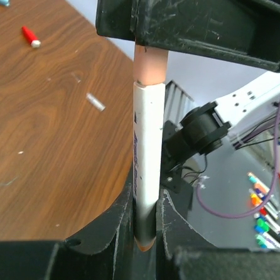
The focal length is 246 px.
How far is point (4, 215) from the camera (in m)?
0.280
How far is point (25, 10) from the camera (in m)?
0.477
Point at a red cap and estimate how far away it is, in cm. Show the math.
Pixel: (30, 36)
Edge pixels: (21, 27), (38, 47)
Apparent size = sqrt((38 - 21)**2 + (47 - 27)**2) = 26 px
Physical size ~ 4.6 cm
Depth = focal length * physical size / apparent size = 246 * 4.6 / 26 = 43.5 cm
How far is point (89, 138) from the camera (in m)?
0.427
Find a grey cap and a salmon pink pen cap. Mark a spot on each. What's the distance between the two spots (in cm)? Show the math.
Grey cap: at (95, 102), depth ~ 48.0 cm
Salmon pink pen cap: at (151, 62), depth ~ 8.6 cm
Gap in the image plane ~ 14.0 cm
Depth gap = 48.0 - 8.6 = 39.4 cm
Distance = sqrt(gap in the image plane**2 + depth gap**2) = sqrt(14.0**2 + 39.4**2) = 41.8 cm
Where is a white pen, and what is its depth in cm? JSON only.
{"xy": [146, 144], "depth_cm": 10.7}
